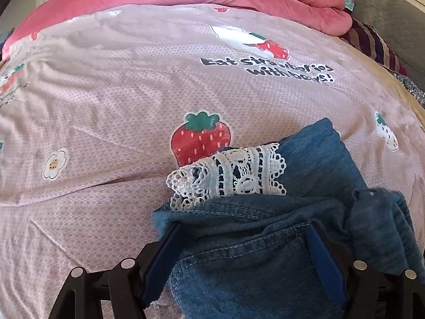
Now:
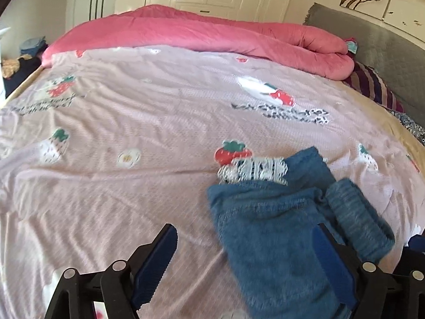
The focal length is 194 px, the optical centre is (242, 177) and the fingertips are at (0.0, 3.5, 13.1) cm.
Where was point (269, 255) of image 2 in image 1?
out of view
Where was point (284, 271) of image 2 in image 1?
out of view
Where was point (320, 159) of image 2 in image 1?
[337, 139]
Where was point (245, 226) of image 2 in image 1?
[212, 287]
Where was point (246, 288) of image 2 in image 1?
out of view
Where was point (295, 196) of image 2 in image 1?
[292, 220]
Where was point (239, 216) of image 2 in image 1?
[202, 269]
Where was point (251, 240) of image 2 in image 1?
[226, 312]
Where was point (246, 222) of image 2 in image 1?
[214, 280]
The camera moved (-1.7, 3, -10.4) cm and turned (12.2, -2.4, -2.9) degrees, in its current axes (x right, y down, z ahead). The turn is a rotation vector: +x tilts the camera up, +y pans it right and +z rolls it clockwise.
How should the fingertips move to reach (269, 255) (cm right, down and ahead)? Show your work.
Match in image 1: out of view, so can't triangulate
Depth ≈ 16.1 cm
Right of the camera ≈ 2.3 cm
Down from the camera ≈ 6.9 cm
From the fingertips = (right, down, depth) - fingertips = (2.3, 6.9, 16.1) - (0.0, 3.5, 13.1) = (2.3, 3.4, 3.0) cm
Between the fingers? no
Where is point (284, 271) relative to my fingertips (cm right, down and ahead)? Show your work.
Match in image 1: out of view, so can't triangulate
Depth ≈ 15.1 cm
Right of the camera ≈ 3.6 cm
Down from the camera ≈ 8.1 cm
From the fingertips = (right, down, depth) - fingertips = (3.6, 8.1, 15.1) - (0.0, 3.5, 13.1) = (3.6, 4.6, 2.0) cm
Between the fingers? no
